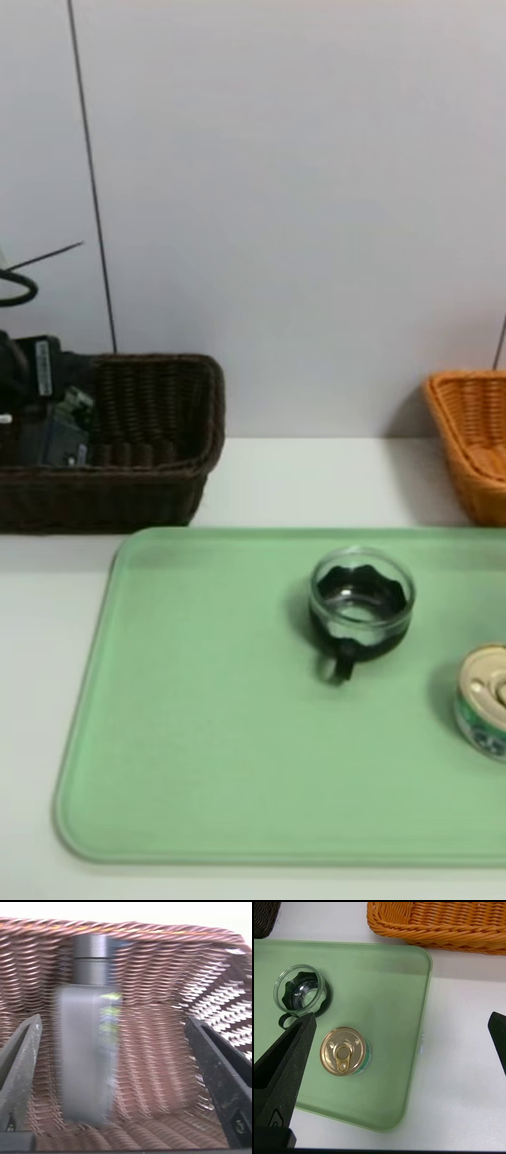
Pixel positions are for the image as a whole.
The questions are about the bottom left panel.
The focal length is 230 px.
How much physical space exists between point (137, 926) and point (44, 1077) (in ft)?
0.553

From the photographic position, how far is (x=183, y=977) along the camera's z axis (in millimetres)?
259

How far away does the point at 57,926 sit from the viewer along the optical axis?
173 mm

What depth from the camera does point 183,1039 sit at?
283 mm

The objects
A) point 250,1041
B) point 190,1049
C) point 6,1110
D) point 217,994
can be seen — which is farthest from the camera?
point 190,1049

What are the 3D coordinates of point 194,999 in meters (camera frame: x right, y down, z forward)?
(0.080, -0.034, 0.282)

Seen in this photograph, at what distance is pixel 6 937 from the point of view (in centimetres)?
16.2

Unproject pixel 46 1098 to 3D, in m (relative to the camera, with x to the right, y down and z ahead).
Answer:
(-0.079, 0.069, 0.214)

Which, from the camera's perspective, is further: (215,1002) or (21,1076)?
(215,1002)

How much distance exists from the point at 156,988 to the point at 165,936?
72mm

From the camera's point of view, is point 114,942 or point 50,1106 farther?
point 50,1106

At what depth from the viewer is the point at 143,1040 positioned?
267 mm

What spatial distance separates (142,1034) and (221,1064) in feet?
0.575

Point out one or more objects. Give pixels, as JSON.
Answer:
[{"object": "black bottle", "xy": [86, 1042]}]

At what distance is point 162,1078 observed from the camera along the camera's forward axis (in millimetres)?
257

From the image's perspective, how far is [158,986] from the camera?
266 mm

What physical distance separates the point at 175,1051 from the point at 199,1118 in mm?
78

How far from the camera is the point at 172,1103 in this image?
0.816ft
